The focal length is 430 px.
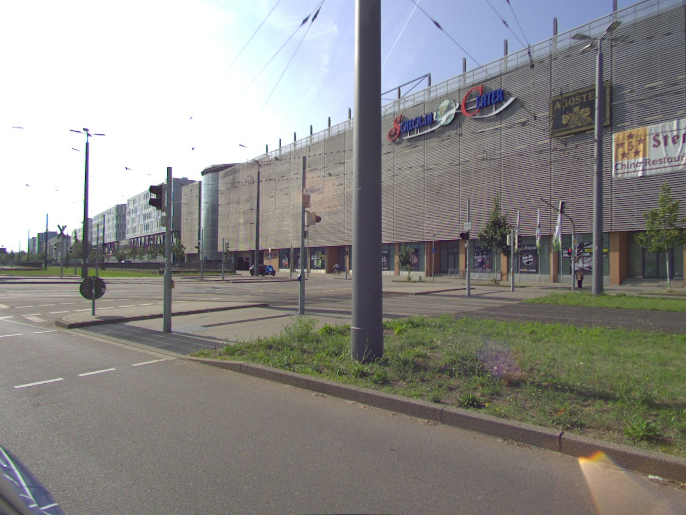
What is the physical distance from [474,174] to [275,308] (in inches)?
1531

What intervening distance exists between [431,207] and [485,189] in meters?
7.63

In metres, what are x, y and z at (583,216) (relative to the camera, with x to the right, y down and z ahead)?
(22.04, -3.61, 38.54)

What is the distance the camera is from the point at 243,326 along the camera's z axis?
10.3 m

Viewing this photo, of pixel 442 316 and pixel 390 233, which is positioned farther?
pixel 390 233

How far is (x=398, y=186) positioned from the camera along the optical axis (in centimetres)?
5784

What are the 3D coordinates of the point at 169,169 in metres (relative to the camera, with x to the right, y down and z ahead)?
(-3.72, -1.83, 9.26)

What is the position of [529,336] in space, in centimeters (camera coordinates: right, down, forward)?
(387, 159, 877)

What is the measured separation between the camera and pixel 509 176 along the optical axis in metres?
44.5

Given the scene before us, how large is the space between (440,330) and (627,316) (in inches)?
290

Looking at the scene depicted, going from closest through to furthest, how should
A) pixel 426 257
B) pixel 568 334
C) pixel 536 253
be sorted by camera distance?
pixel 568 334, pixel 536 253, pixel 426 257

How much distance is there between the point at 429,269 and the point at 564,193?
18.2 meters

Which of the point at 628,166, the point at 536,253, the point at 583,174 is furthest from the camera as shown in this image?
the point at 536,253

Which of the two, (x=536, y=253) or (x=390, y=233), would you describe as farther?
(x=390, y=233)

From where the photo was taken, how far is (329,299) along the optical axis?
20.1 metres

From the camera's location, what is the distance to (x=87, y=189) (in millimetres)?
37589

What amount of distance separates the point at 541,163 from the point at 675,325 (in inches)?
1374

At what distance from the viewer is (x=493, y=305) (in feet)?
56.5

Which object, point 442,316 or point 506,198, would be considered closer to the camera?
point 442,316

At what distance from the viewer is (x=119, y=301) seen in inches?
685

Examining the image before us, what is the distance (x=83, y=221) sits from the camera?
37.3 metres

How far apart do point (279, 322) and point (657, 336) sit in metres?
8.46

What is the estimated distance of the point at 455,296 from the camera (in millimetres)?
21638
